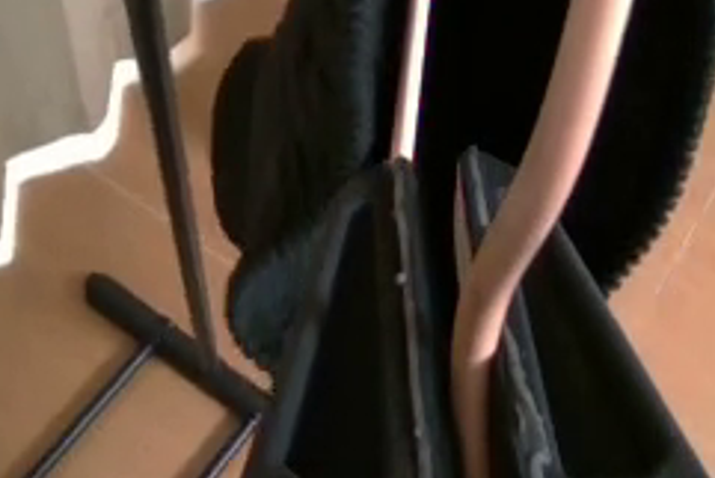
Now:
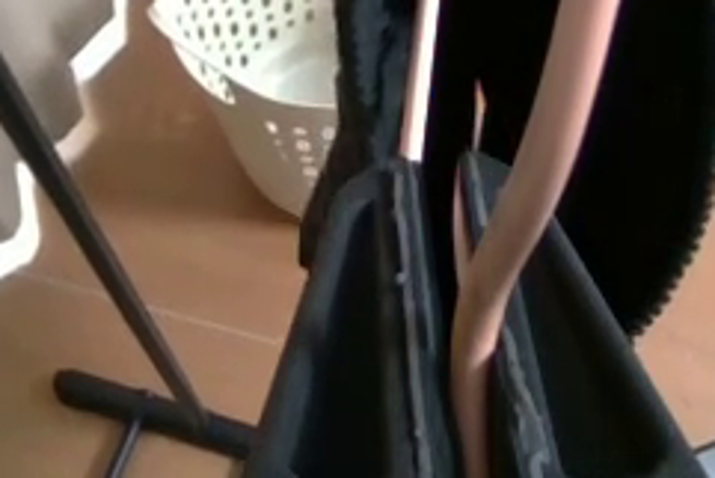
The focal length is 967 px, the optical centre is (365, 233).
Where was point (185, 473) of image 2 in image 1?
[179, 407]
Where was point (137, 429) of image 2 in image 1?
[149, 352]
